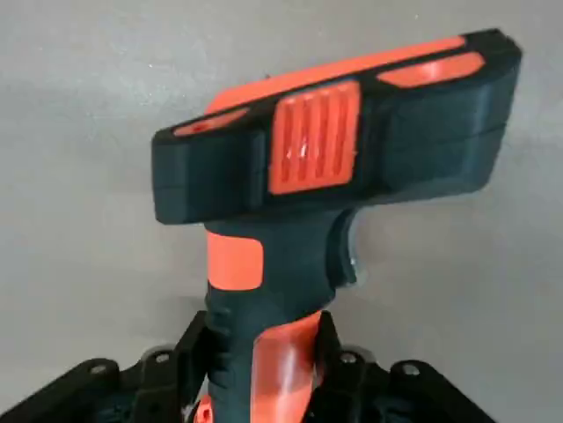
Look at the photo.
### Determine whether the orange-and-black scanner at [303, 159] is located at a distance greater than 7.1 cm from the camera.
yes

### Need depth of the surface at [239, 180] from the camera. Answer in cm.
I'd estimate 10 cm.

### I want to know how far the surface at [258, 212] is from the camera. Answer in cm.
Maybe 11 cm.

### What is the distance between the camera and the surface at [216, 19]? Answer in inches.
The surface at [216, 19] sits about 5 in away.

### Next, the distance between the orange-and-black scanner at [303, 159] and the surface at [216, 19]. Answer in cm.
~8 cm

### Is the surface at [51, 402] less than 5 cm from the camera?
no

